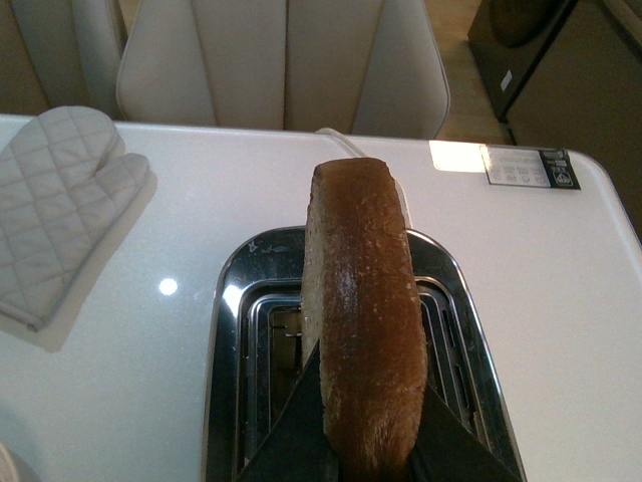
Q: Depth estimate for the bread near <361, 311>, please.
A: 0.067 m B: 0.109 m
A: A: 0.067 m
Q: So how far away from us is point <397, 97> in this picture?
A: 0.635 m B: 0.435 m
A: A: 0.635 m
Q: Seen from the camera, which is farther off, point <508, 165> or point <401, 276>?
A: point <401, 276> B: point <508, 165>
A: B: point <508, 165>
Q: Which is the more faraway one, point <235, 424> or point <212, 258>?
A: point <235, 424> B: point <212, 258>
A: B: point <212, 258>
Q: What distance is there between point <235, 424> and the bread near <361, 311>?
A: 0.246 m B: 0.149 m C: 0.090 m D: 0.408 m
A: B: 0.149 m
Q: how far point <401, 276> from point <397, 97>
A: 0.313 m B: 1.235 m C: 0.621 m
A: C: 0.621 m
